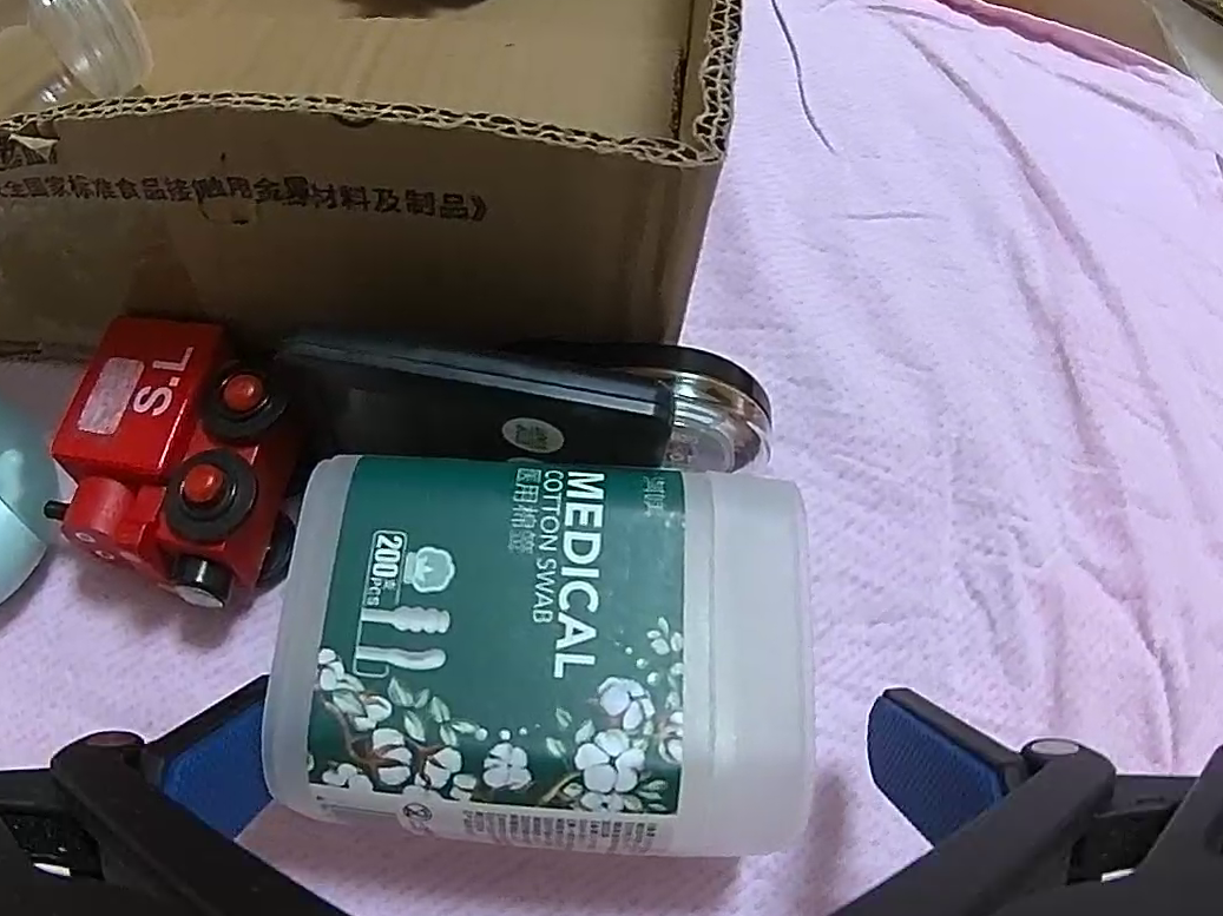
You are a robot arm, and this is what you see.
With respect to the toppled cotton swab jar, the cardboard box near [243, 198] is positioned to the left in the frame.
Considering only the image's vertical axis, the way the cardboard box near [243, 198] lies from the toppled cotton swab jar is up.
